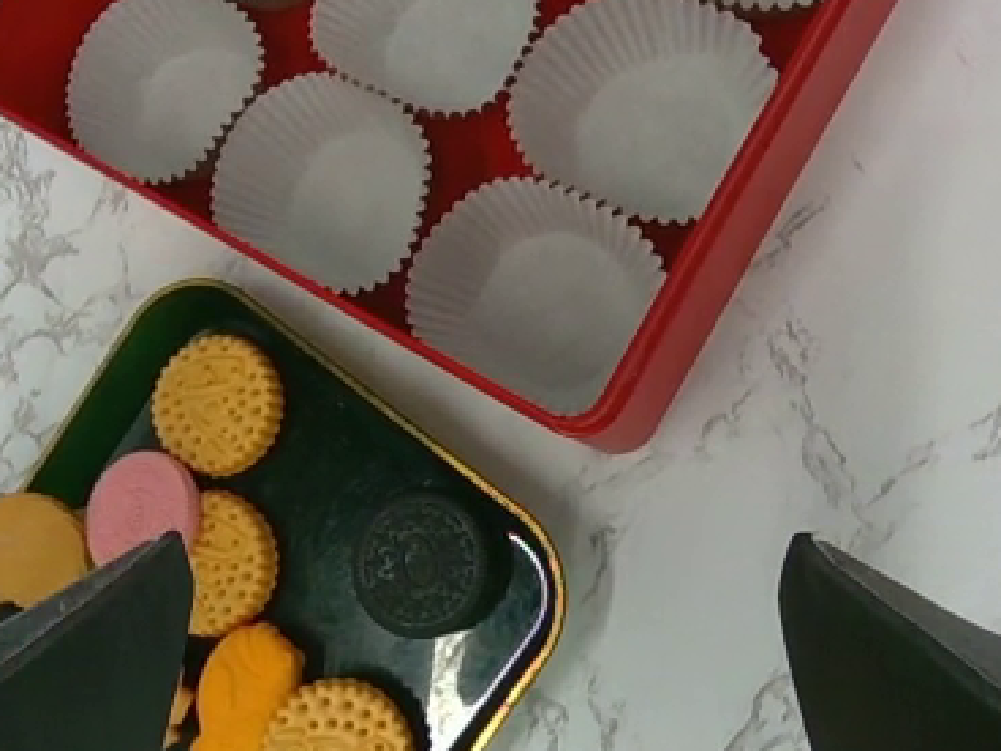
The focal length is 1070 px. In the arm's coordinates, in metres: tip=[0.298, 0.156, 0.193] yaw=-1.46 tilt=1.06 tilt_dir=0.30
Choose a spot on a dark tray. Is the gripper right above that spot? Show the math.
Dark tray: pixel (344, 455)
Spot straight below the gripper: (678, 578)
Error right in the image ≈ -0.107 m
Error up in the image ≈ 0.041 m
Image right, in the arm's axes = (cos(yaw), sin(yaw)) = (cos(-1.46), sin(-1.46)) = (0.111, -0.994)
Image up, in the arm's axes = (-sin(yaw), cos(yaw)) = (0.994, 0.111)
Move = error right × image right + error up × image up = -0.107 × (0.111, -0.994) + 0.041 × (0.994, 0.111) = (0.029, 0.111) m
Target = tip + move = (0.298, 0.156) + (0.029, 0.111) = (0.327, 0.267) m
Distance to move = √(0.029² + 0.111²) = 0.115 m
Lined up (within 0.02 m)? 0.115 ≥ 0.02, so no
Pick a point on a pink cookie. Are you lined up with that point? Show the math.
Pink cookie: pixel (145, 499)
Spot straight below the gripper: (678, 578)
Error right in the image ≈ -0.171 m
Error up in the image ≈ 0.027 m
Image right, in the arm's axes = (cos(yaw), sin(yaw)) = (cos(-1.46), sin(-1.46)) = (0.111, -0.994)
Image up, in the arm's axes = (-sin(yaw), cos(yaw)) = (0.994, 0.111)
Move = error right × image right + error up × image up = -0.171 × (0.111, -0.994) + 0.027 × (0.994, 0.111) = (0.008, 0.173) m
Target = tip + move = (0.298, 0.156) + (0.008, 0.173) = (0.306, 0.329) m
Distance to move = √(0.008² + 0.173²) = 0.173 m
Lined up (within 0.02 m)? 0.173 ≥ 0.02, so no
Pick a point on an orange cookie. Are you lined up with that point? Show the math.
Orange cookie: pixel (23, 540)
Spot straight below the gripper: (678, 578)
Error right in the image ≈ -0.214 m
Error up in the image ≈ 0.015 m
Image right, in the arm's axes = (cos(yaw), sin(yaw)) = (cos(-1.46), sin(-1.46)) = (0.111, -0.994)
Image up, in the arm's axes = (-sin(yaw), cos(yaw)) = (0.994, 0.111)
Move = error right × image right + error up × image up = -0.214 × (0.111, -0.994) + 0.015 × (0.994, 0.111) = (-0.009, 0.214) m
Target = tip + move = (0.298, 0.156) + (-0.009, 0.214) = (0.289, 0.370) m
Distance to move = √((-0.009)² + 0.214²) = 0.214 m
Lined up (within 0.02 m)? 0.214 ≥ 0.02, so no
